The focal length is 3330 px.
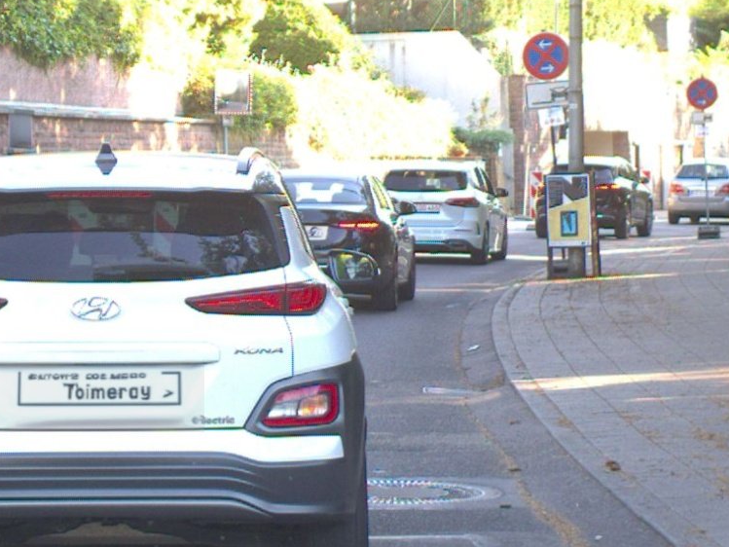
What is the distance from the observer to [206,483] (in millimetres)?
10462

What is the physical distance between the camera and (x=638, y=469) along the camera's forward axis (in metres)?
15.5

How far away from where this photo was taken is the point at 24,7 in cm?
5823

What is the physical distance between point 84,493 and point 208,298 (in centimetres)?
73

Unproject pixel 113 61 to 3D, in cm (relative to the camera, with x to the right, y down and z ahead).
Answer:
(-482, -403, 6383)

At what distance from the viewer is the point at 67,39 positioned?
198ft

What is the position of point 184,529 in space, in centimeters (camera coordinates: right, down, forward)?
(-57, 81, 1059)

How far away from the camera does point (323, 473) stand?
10.6m

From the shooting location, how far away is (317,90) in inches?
2970

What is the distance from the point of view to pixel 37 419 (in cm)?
1047

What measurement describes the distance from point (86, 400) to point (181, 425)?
313 mm

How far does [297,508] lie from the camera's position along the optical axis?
10576 mm

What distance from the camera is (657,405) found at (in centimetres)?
1914

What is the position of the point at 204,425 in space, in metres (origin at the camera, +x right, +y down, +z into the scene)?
(-0.50, 0.48, 10.54)

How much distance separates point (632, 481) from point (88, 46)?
47.1 metres

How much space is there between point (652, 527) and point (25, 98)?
45.5 meters
